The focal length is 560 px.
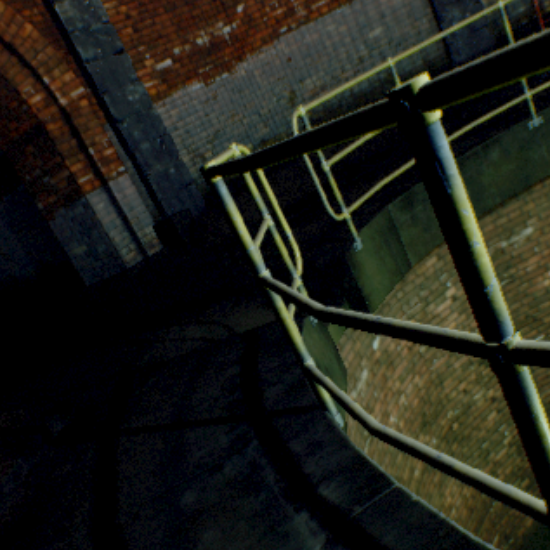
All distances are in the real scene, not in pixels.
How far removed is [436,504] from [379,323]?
5.52m

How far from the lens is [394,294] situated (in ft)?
20.2

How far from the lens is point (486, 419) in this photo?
6922 mm

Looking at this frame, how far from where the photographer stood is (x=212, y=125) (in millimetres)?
8556

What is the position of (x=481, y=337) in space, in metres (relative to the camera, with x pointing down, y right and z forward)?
(0.13, 0.41, 1.14)

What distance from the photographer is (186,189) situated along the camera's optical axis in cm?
801

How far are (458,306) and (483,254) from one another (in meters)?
5.93

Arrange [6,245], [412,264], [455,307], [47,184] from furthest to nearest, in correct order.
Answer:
[6,245], [47,184], [455,307], [412,264]

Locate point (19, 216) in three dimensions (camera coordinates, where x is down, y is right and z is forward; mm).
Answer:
(-890, -4011, 8634)

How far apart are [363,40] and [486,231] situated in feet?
13.9

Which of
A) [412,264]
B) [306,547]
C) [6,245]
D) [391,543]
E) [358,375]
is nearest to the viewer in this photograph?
[391,543]

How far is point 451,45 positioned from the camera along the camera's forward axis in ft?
30.8

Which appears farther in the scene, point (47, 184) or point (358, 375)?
point (47, 184)

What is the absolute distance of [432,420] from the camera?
6.34m

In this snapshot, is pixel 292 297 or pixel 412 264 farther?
pixel 412 264

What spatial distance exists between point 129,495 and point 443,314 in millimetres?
4764

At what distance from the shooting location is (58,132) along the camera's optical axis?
23.2ft

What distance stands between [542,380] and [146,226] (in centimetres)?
568

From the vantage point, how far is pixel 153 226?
7.63m

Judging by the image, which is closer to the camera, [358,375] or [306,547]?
[306,547]

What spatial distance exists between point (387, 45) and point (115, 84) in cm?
454

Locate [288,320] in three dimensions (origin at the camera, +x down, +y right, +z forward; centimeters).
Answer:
(21, 6, 245)

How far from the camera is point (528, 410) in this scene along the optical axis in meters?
1.11
